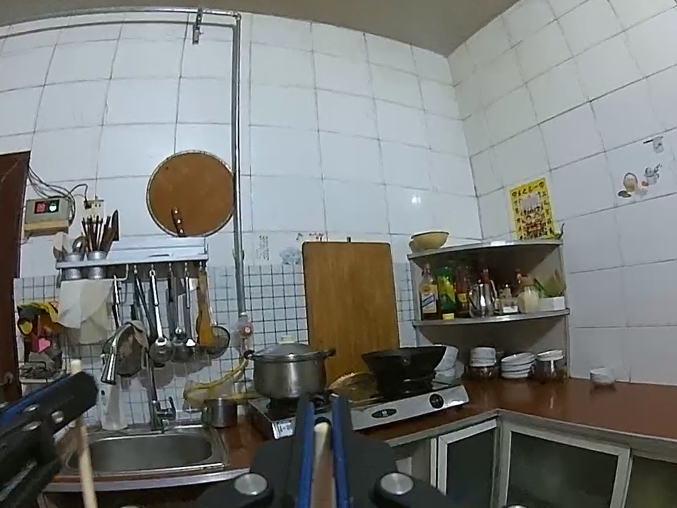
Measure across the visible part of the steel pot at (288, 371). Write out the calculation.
Real span ~ 17.3 cm
Edge pixels: (289, 344), (292, 398)
Apparent span = sqrt((292 - 289)**2 + (398 - 344)**2) = 54 px
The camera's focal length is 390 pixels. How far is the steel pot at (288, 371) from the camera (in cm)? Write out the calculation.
Depth = focal length * real span / apparent span = 390 * 17.3 / 54 = 124.9 cm
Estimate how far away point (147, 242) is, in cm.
141.7
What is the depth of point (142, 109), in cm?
143.3
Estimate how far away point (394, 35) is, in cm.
191.9
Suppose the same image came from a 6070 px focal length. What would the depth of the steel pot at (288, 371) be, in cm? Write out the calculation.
Depth = focal length * real span / apparent span = 6070 * 17.3 / 54 = 1944.6 cm
